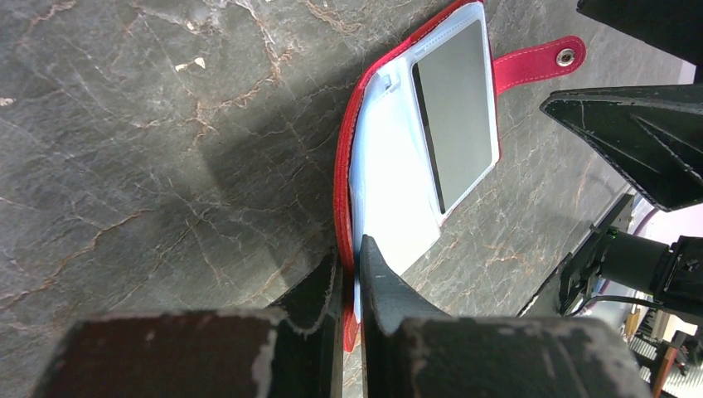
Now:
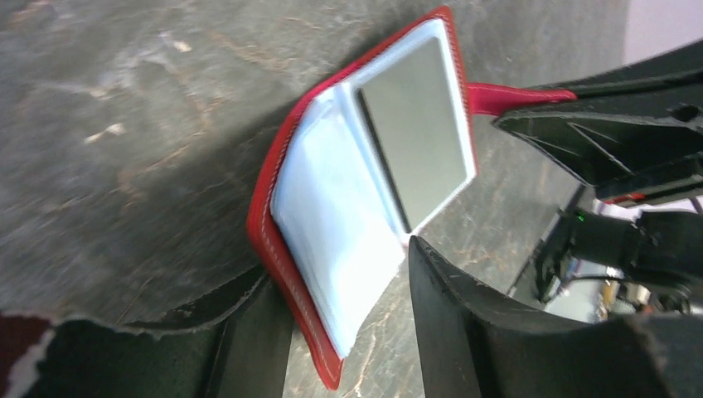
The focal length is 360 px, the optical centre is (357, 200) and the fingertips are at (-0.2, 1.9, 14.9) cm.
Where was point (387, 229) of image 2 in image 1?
[425, 205]
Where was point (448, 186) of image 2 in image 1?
[478, 168]
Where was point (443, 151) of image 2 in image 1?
[475, 130]
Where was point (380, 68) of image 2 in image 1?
[433, 45]
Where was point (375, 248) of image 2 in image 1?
[415, 219]
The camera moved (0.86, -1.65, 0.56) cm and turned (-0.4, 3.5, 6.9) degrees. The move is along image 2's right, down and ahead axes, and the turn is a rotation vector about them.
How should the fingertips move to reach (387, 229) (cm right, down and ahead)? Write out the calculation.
Same point in image 1: (425, 205)
Lens distortion: small
Without the rotation = (425, 205) rotated by (0.4, -3.5, -6.9) degrees = (402, 196)
Parallax in y = 196 - 229 = -33 px
Pixels from centre = 196 - 200 = -4 px
Depth = (focal length * move down - pixels from centre * move ahead) / parallax = (360 * (-1.65) - (-4) * 0.56) / (-33) = (-594 - (-2.24)) / (-33) = -591.76 / (-33) = 17.9 cm
Right of the camera = (x - centre x) * depth / focal length = (387 - 357) * 17.9 / 360 = 1.5 cm
Down from the camera = (y - centre y) * depth / focal length = (229 - 200) * 17.9 / 360 = 1.4 cm
Offset = (right, down, depth) - fingertips = (1.5, 1.4, 17.9) - (-0.2, 1.9, 14.9) = (1.7, -0.5, 3.0) cm
Is that point where the fingertips would close? no
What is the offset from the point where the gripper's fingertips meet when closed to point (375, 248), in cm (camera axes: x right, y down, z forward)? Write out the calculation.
Same point in image 1: (415, 219)
Lens distortion: small
Without the rotation = (415, 219) rotated by (0.4, -3.5, -6.9) degrees = (394, 211)
Parallax in y = 211 - 248 = -37 px
Pixels from centre = 211 - 200 = 11 px
Depth = (focal length * move down - pixels from centre * move ahead) / parallax = (360 * (-1.65) - 11 * 0.56) / (-37) = (-594 - 6.16) / (-37) = -600.16 / (-37) = 16.2 cm
Right of the camera = (x - centre x) * depth / focal length = (375 - 357) * 16.2 / 360 = 0.8 cm
Down from the camera = (y - centre y) * depth / focal length = (248 - 200) * 16.2 / 360 = 2.2 cm
Offset = (right, down, depth) - fingertips = (0.8, 2.2, 16.2) - (-0.2, 1.9, 14.9) = (1.0, 0.3, 1.3) cm
Is that point where the fingertips would close? maybe
